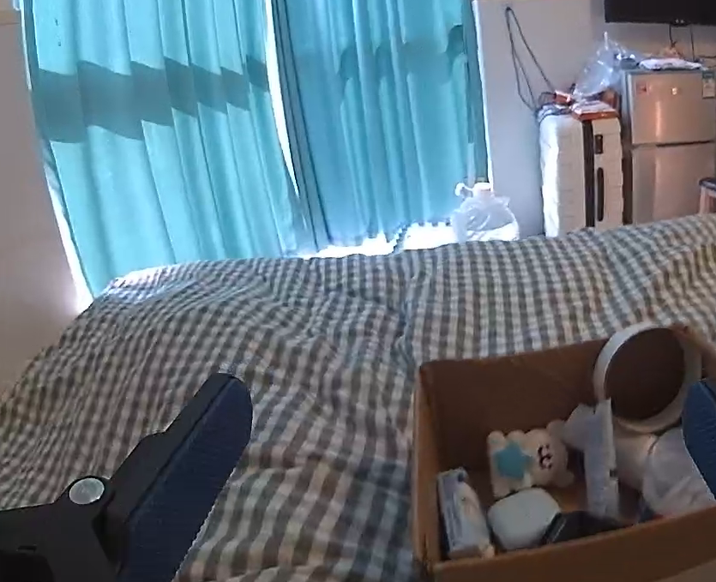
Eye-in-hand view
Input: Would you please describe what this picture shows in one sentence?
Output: A gripper is held over a bed with a checked cover, beside an open cardboard box of small items including a white toy bear, with teal curtains and a fridge in the background.
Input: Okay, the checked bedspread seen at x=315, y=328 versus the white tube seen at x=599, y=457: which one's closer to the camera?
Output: The white tube.
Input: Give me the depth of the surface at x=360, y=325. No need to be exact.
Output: 63 centimeters.
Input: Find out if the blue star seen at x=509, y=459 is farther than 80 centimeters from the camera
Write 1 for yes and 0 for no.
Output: 0
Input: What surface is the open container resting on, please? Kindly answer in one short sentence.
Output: It is resting on a bed with a checked cover.
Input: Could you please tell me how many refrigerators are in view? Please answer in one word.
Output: One
